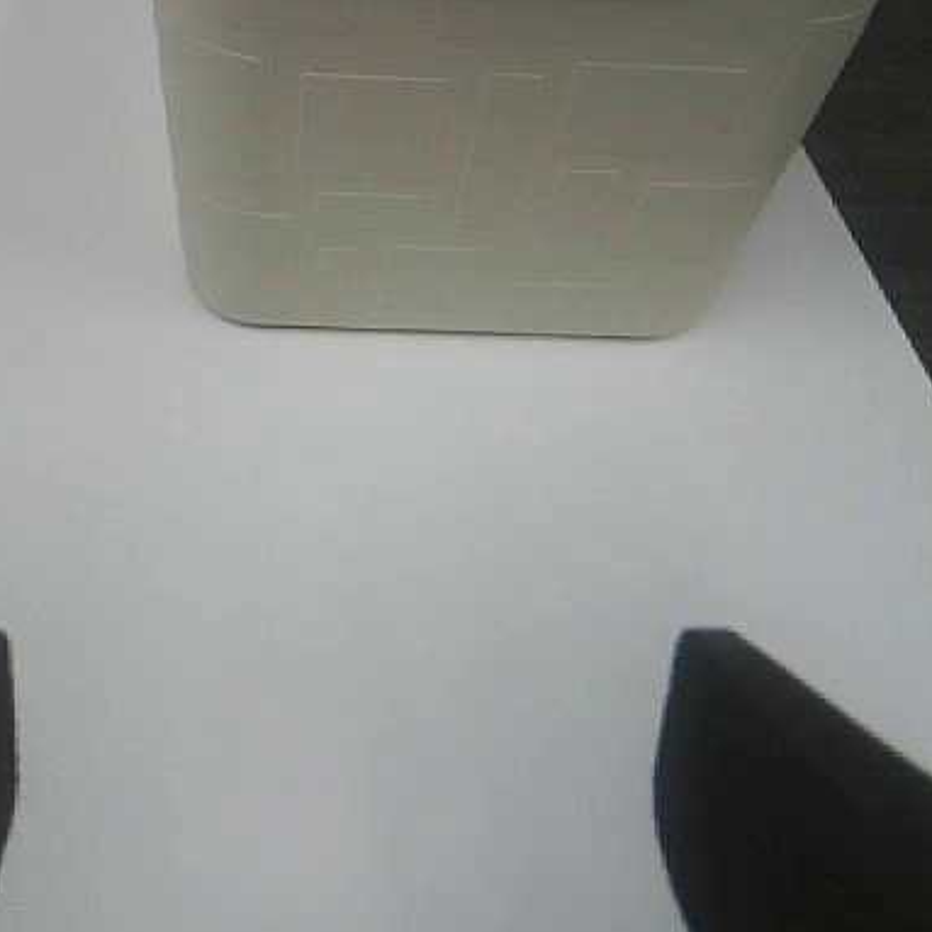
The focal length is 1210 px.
The remaining forward travel before the fingers are even with the bin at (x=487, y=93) is 23.7 centimeters.
The lateral offset of the bin from the gripper fingertips is 4.5 centimeters to the right.
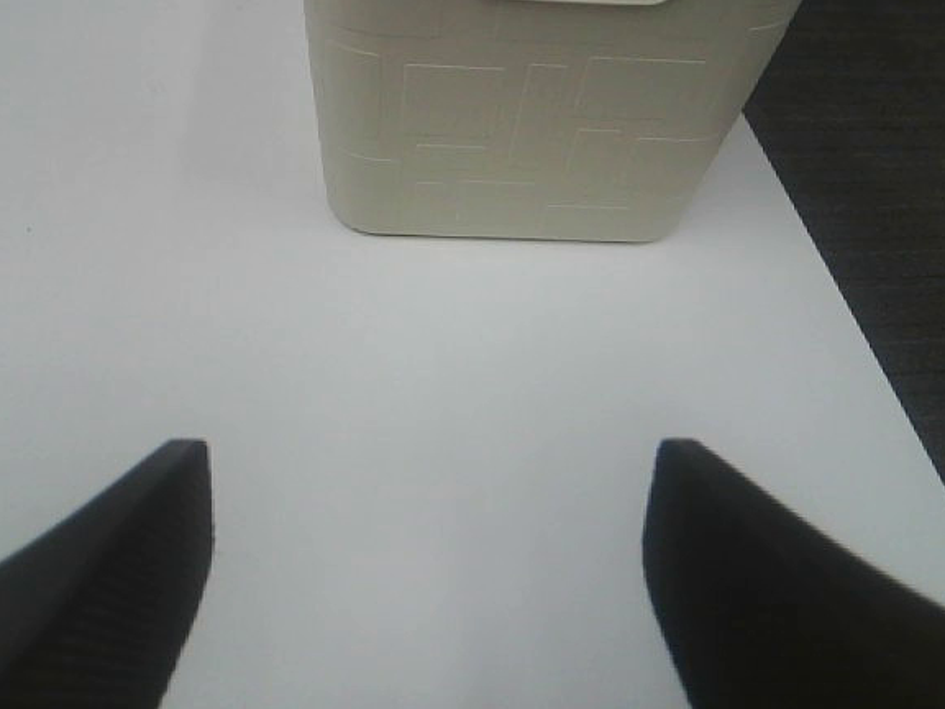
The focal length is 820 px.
The remaining forward travel before the fingers are even with the bin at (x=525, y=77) is 23.7 centimeters.
The lateral offset of the bin from the gripper fingertips is 4.3 centimeters to the right.
